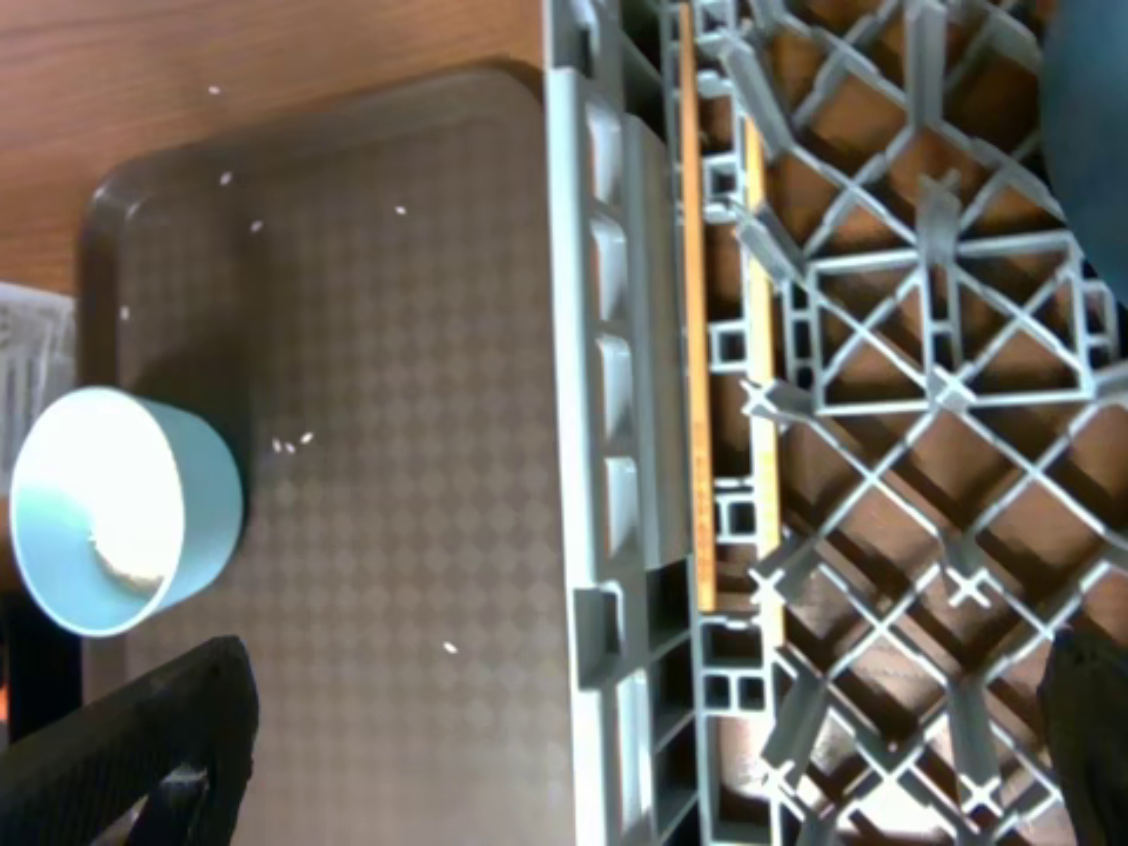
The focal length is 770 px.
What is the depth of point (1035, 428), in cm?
26.9
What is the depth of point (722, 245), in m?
0.308
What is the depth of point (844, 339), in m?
0.290
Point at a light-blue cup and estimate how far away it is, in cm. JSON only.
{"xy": [125, 459], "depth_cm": 40.1}
